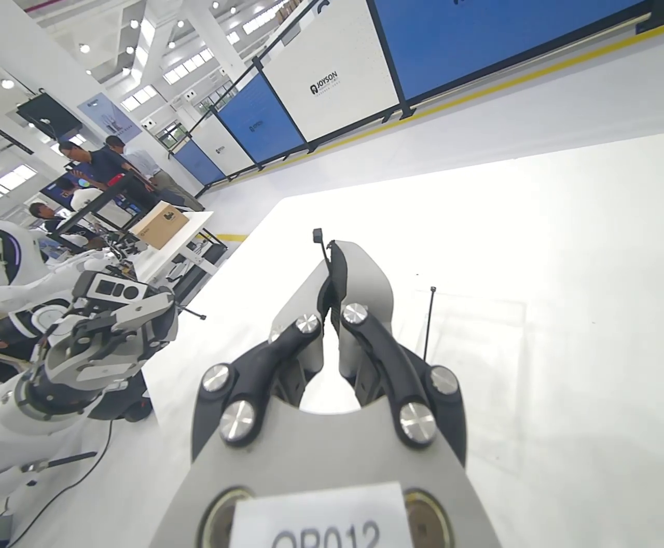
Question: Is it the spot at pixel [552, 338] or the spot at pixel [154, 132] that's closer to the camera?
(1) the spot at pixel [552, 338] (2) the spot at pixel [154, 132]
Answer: (1) the spot at pixel [552, 338]

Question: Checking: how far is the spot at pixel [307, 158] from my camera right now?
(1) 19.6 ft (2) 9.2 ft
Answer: (2) 9.2 ft

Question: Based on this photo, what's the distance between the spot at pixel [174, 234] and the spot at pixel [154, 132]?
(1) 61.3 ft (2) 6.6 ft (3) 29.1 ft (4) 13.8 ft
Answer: (4) 13.8 ft

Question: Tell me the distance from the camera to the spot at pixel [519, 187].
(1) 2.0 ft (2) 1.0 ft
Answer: (2) 1.0 ft

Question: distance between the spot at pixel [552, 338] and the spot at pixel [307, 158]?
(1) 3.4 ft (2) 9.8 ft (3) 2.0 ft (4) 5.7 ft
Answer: (2) 9.8 ft

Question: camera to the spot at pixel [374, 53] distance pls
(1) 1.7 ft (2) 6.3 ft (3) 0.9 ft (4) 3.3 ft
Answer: (2) 6.3 ft

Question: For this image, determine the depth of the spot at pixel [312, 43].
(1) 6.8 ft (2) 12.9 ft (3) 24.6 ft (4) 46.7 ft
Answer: (1) 6.8 ft

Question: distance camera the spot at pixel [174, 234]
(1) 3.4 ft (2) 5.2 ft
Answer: (2) 5.2 ft

